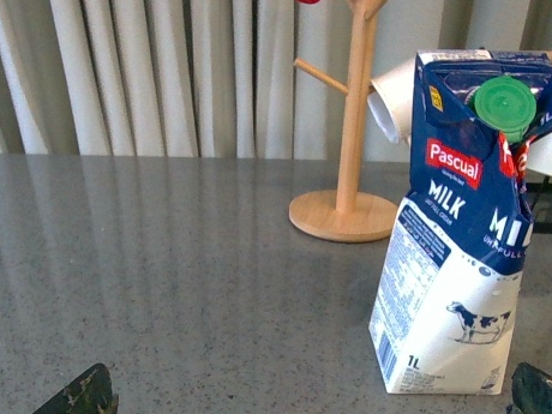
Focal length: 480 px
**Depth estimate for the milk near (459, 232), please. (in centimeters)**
25.3

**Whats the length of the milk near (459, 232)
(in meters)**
0.198

